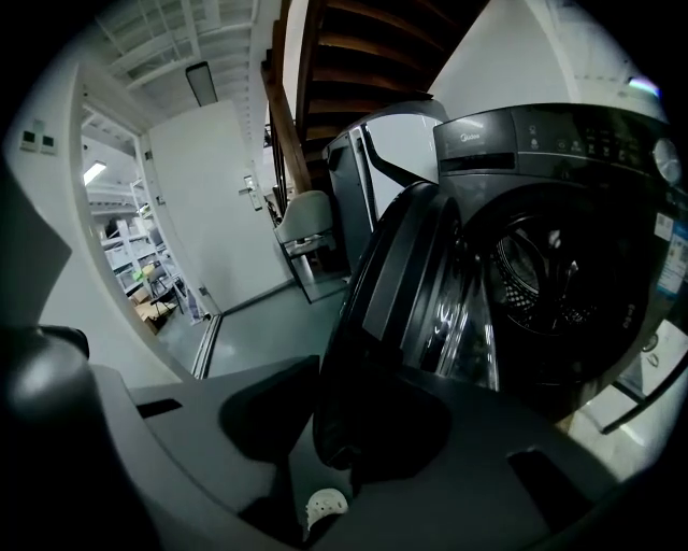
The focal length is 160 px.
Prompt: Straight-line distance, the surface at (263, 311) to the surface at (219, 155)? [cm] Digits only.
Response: 145.9

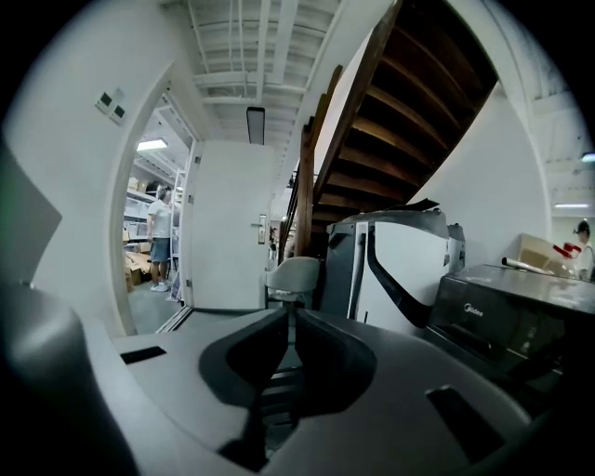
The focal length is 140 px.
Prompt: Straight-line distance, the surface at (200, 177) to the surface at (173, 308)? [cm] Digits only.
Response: 155.9

